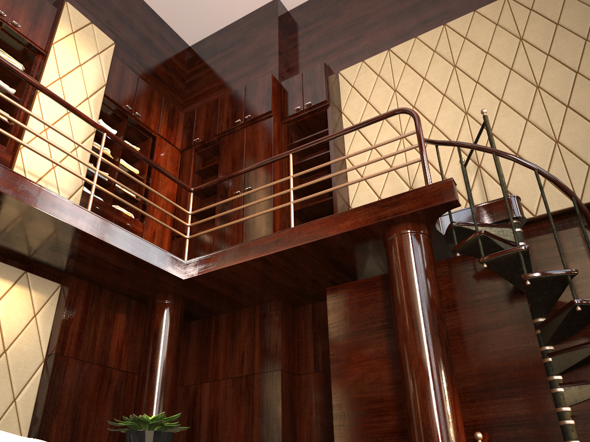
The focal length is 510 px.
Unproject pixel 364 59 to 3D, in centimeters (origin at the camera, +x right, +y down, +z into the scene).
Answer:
(76, -177, 561)

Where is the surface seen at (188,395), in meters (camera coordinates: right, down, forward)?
(-0.96, 1.57, 4.58)

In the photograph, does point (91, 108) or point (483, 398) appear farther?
point (91, 108)

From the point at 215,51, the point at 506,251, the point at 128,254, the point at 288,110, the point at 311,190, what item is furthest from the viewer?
the point at 215,51

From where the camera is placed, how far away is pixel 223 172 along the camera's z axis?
5.33m

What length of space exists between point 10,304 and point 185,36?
4750 mm

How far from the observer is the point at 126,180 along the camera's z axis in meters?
5.30

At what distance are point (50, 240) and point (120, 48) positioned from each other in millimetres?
3280

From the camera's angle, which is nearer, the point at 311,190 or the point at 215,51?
the point at 311,190

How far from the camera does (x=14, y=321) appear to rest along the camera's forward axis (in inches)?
140

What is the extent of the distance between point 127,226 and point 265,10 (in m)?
3.52

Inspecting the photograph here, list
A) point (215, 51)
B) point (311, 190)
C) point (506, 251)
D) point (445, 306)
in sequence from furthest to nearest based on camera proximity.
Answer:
point (215, 51)
point (311, 190)
point (445, 306)
point (506, 251)

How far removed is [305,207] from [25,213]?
243 cm

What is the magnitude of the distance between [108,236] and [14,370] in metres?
1.09

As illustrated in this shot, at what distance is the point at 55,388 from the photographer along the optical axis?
3573mm

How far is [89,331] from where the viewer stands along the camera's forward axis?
3.95m

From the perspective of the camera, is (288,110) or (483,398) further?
(288,110)

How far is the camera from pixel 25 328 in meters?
3.61

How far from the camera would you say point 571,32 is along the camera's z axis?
437cm

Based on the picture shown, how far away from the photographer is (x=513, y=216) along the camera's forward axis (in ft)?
10.8

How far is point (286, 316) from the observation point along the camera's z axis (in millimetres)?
4491

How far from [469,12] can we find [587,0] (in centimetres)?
106

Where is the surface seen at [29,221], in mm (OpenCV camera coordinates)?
(-1677, 5, 3230)
